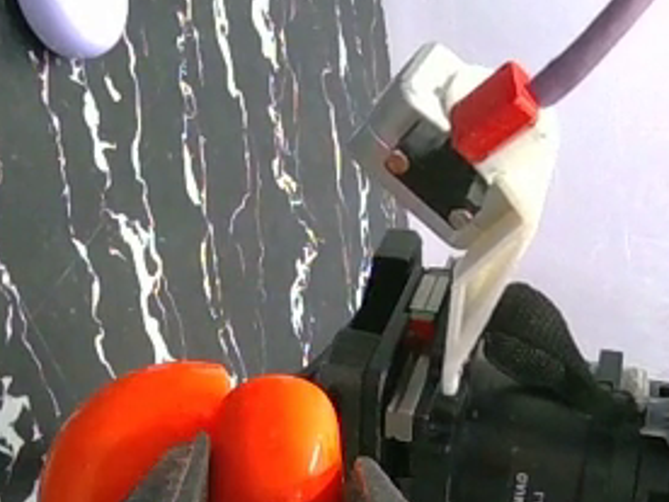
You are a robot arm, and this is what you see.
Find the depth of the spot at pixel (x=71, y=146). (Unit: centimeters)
~34 centimeters
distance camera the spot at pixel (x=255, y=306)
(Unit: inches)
~19 inches
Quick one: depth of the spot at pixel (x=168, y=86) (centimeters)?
~41 centimeters
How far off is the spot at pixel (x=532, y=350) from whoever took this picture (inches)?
~10 inches
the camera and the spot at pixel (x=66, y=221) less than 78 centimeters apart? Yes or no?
yes
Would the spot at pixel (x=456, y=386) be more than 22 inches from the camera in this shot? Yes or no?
no
